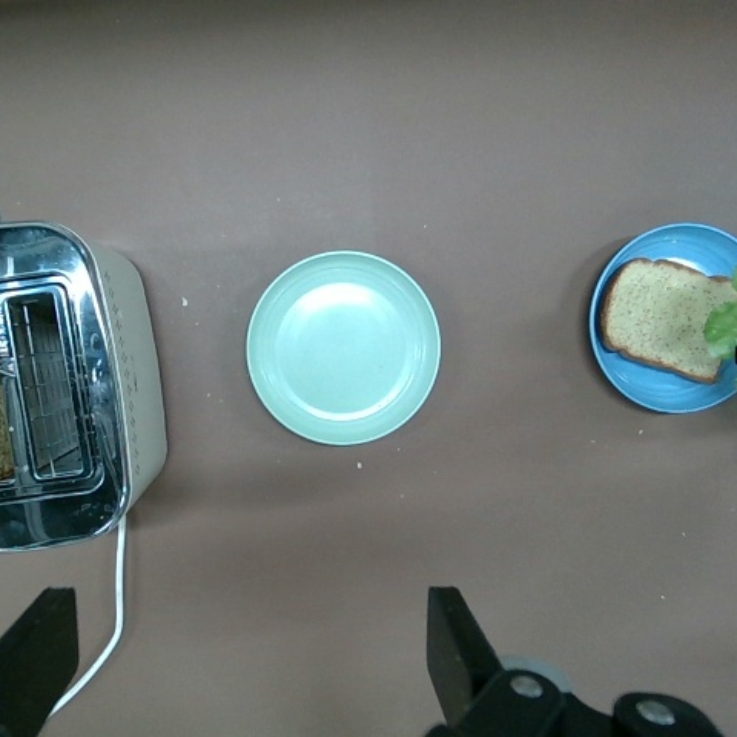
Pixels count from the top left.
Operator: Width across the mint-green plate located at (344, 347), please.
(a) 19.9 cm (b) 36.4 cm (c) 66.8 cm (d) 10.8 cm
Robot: (a)
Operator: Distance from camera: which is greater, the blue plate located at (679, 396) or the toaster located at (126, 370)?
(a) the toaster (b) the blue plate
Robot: (b)
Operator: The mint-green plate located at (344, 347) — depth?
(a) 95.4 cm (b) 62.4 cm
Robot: (b)
